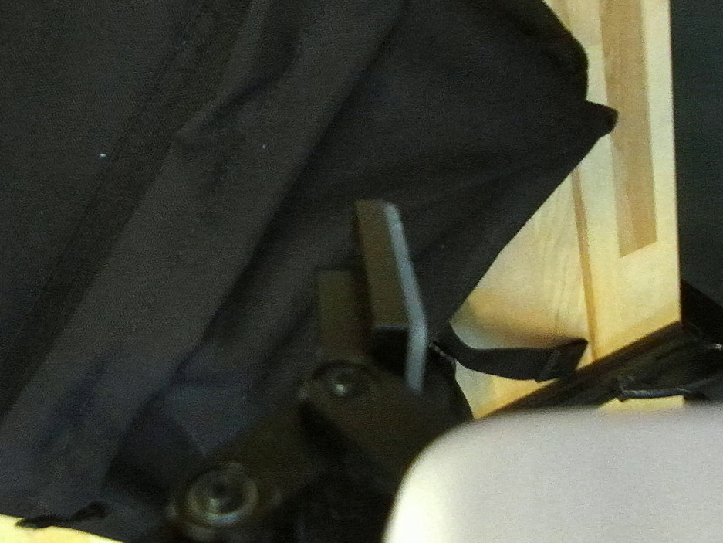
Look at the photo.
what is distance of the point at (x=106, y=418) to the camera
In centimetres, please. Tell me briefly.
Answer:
Depth: 30.5 centimetres.
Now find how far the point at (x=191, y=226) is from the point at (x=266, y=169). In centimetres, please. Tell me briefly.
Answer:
Estimated: 3.3 centimetres.
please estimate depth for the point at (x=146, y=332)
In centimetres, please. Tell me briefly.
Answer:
29.3 centimetres.
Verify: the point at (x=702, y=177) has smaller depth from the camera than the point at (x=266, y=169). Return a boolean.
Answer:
False
